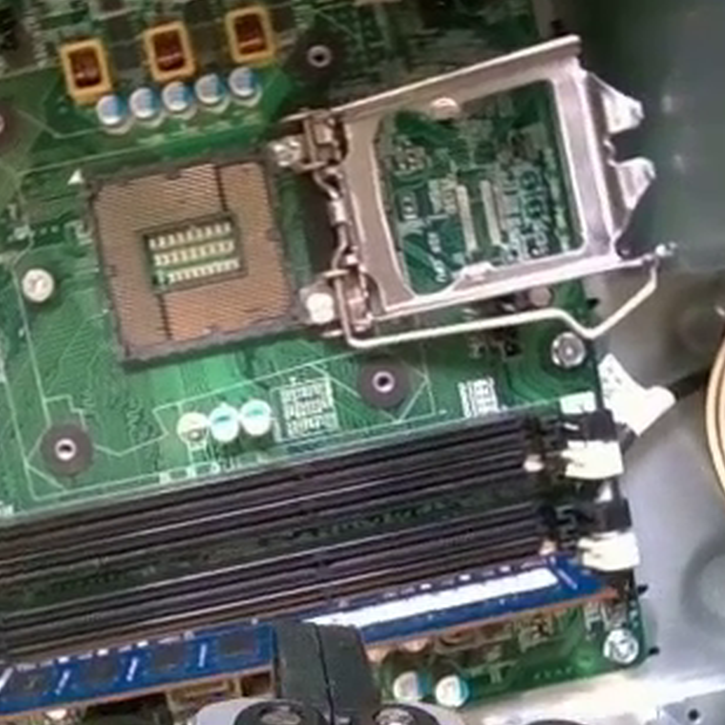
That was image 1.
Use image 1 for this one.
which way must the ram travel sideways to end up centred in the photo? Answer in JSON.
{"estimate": "right"}
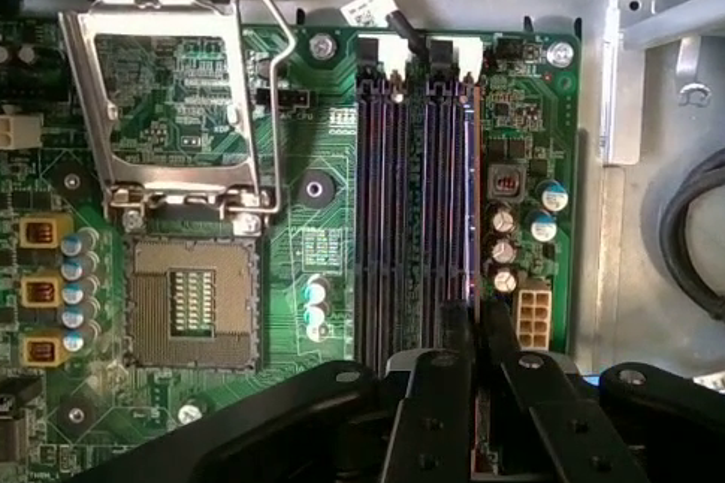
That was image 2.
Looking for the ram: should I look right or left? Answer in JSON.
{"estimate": "right"}
